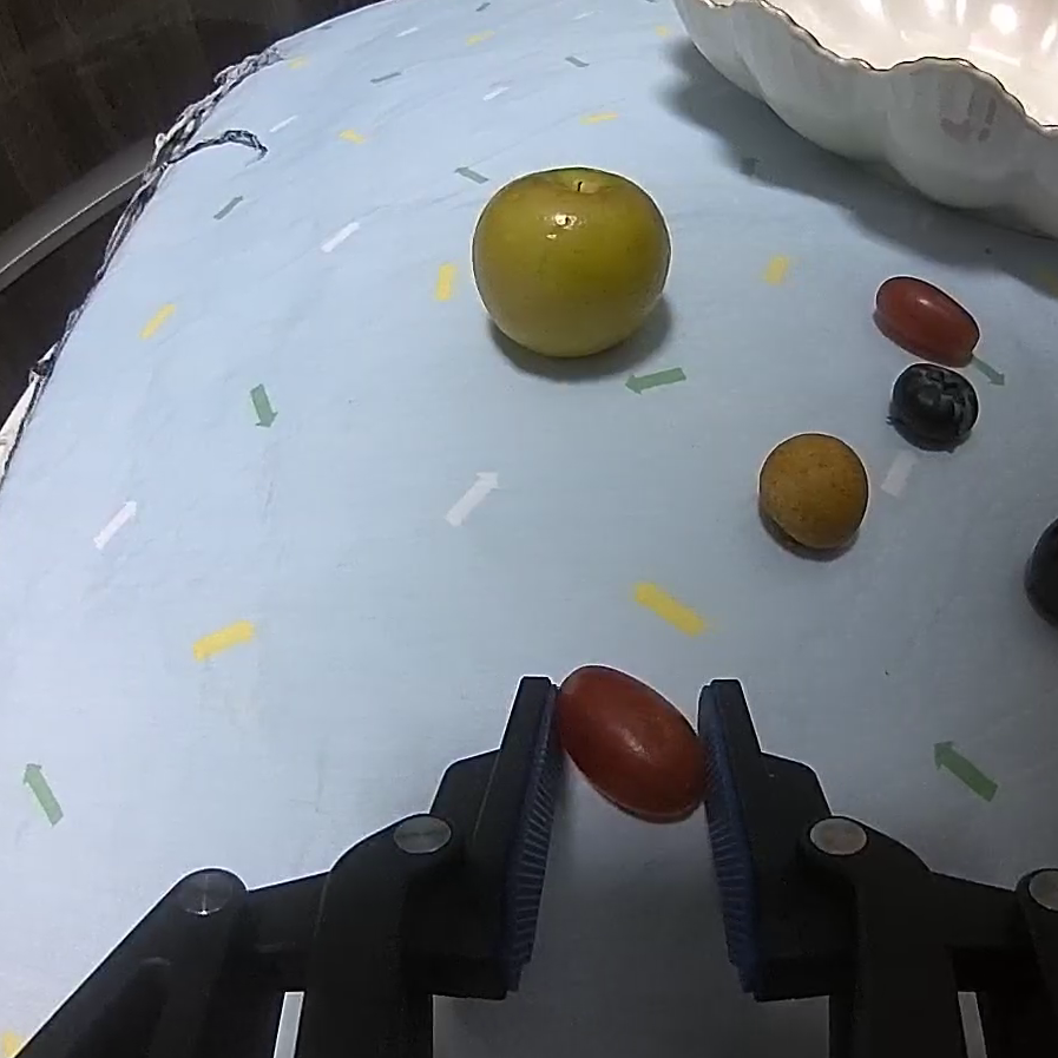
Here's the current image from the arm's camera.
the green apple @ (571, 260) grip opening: 4.6 centimetres
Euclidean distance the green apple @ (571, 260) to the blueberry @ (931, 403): 8.8 centimetres
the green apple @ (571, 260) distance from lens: 14.9 centimetres
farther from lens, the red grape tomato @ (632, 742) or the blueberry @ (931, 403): The blueberry
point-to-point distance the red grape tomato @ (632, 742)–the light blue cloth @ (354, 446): 10.0 centimetres
